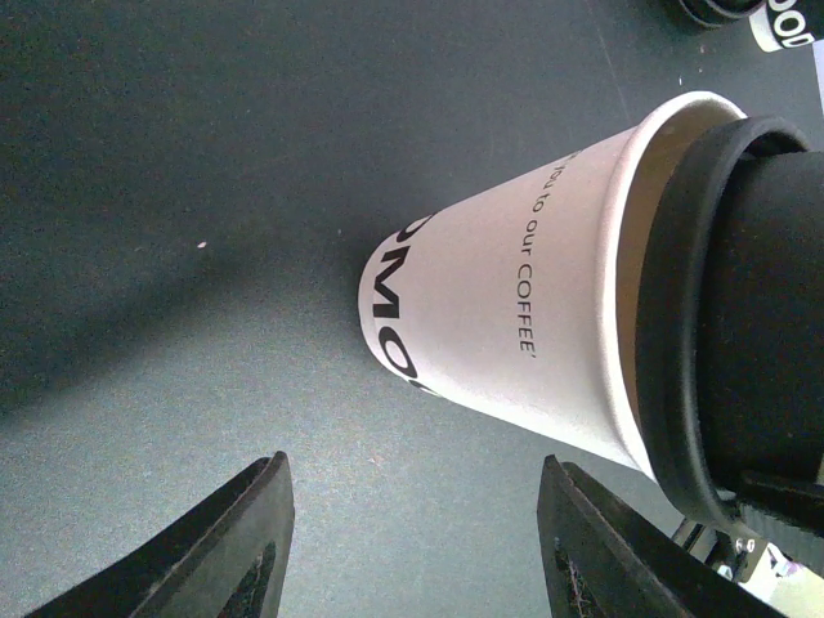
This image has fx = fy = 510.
Question: Suppose the frame gets spun around a half turn. Would the black lid at [683, 234] then be to the left or right of the white paper cup at [496, 303]?
Answer: left

Question: Dragging the mouse pointer from the black lid at [683, 234] to the white paper cup at [496, 303] in this image, which way would it move, right or left?
Answer: left

